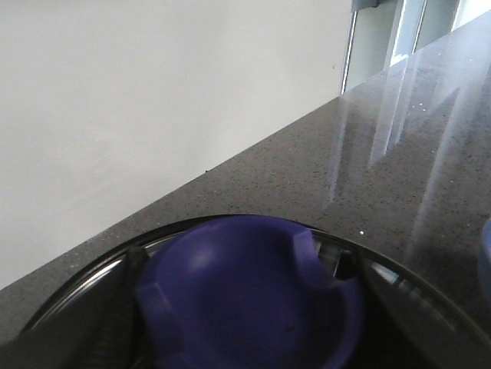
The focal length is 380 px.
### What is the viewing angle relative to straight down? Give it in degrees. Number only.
54

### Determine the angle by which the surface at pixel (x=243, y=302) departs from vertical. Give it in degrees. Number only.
76

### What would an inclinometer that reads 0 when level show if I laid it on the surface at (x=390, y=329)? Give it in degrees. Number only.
85

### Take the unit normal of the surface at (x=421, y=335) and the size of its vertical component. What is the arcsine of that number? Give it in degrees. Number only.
67

